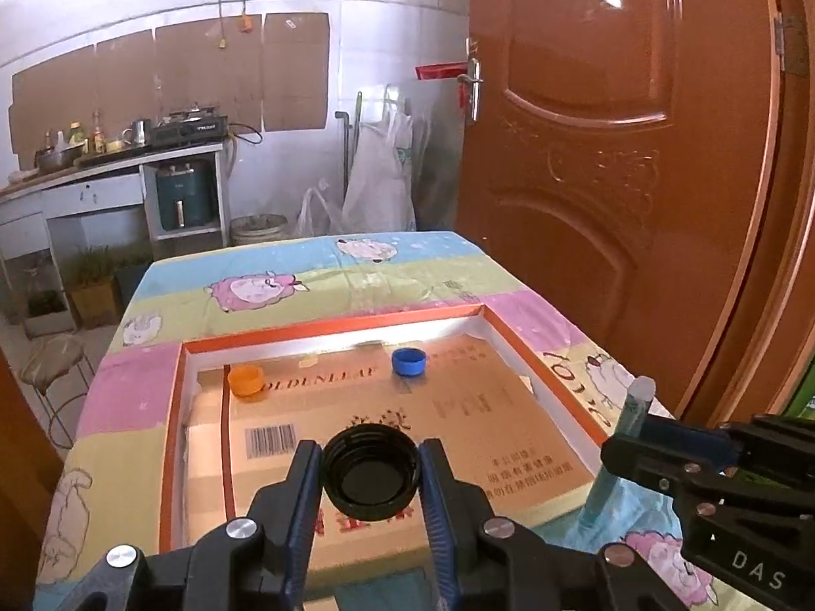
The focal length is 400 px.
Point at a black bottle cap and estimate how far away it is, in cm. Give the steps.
Position in the image: (371, 471)
Edges: (371, 423), (371, 522)
Apparent size = 522 - 423 = 99 px
Physical size: about 3.1 cm
Distance = focal length * physical size / apparent size = 400 * 3.1 / 99 = 12.5 cm
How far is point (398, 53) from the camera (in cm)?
173.8
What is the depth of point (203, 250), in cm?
164.2
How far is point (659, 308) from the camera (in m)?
0.545
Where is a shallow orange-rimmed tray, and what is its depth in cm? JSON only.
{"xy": [169, 447], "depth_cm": 24.0}
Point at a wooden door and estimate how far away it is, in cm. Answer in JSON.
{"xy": [606, 151], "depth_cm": 57.6}
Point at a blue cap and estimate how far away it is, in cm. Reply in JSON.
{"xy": [409, 361], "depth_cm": 36.2}
